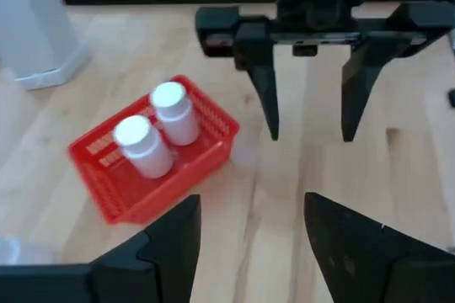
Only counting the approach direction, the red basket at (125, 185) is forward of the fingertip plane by 7 inches.
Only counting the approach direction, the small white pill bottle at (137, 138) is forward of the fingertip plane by 6 inches.
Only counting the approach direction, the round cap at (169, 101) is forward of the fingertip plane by 7 inches.
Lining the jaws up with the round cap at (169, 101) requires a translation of 3 inches left and 0 inches up.
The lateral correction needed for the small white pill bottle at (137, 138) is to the left.
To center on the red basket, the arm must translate left.
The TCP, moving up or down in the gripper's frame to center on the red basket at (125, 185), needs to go 3 inches down.
